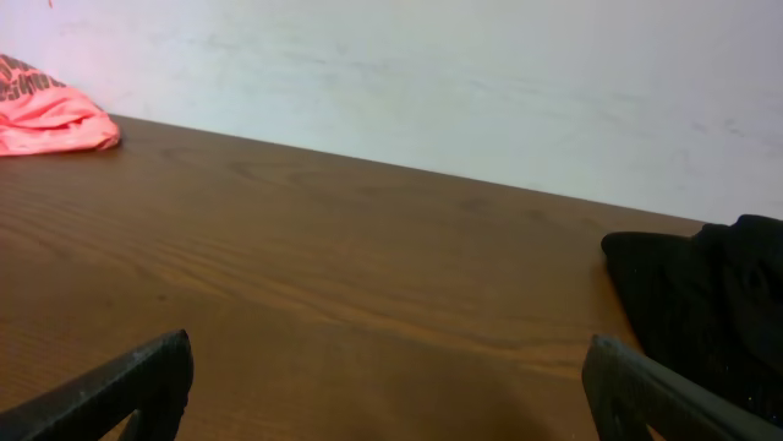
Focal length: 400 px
[request] From fingertips to the black garment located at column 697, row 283, what's the distance?
[A] 33.5 centimeters
[B] 136.5 centimeters
[C] 67.6 centimeters
[D] 275.5 centimeters
[reply] [A] 33.5 centimeters
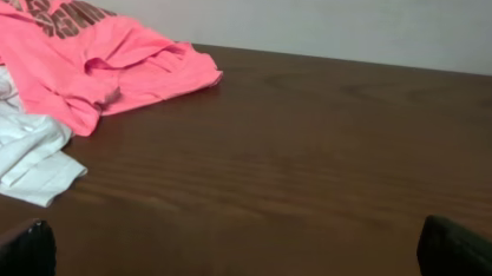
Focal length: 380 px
[request] From fingertips to the garment located at column 93, row 65, what's the distance?
[A] 41.5 centimeters
[B] 89.9 centimeters
[reply] [A] 41.5 centimeters
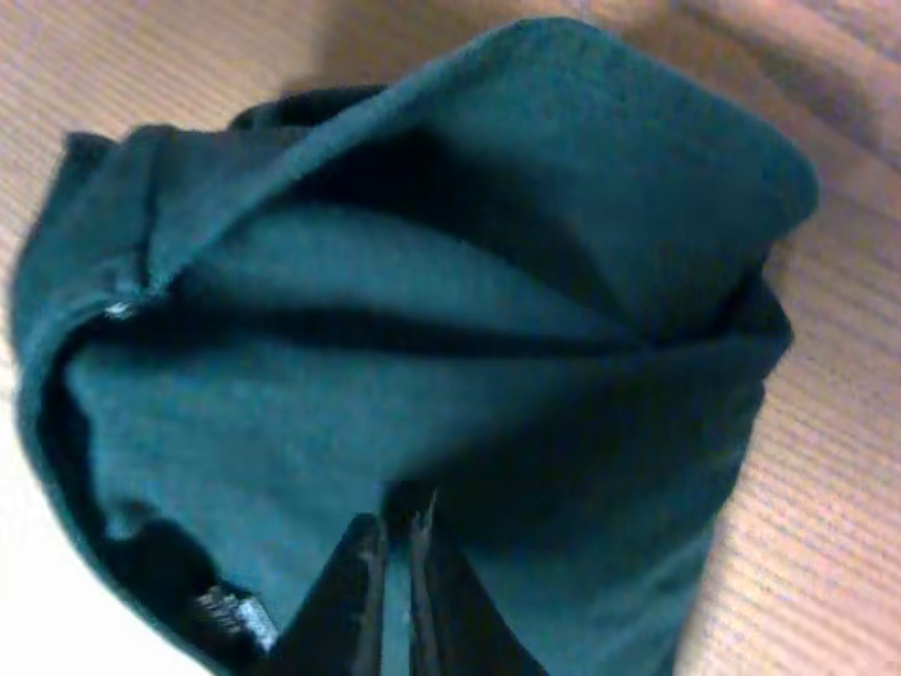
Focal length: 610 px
[request] From fingertips to the garment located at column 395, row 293, what's the distance?
[A] 5.4 centimeters
[B] 3.8 centimeters
[C] 1.8 centimeters
[D] 2.6 centimeters
[reply] [A] 5.4 centimeters
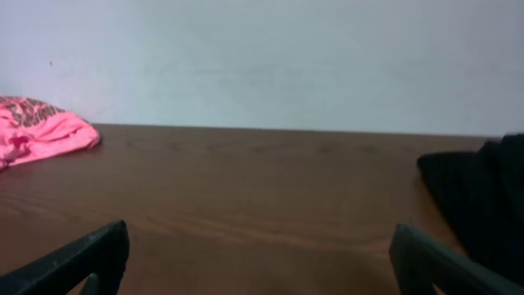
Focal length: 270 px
[request] From fingertips to the black garment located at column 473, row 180, what's the distance?
[A] 35.2 centimeters
[B] 19.2 centimeters
[reply] [A] 35.2 centimeters
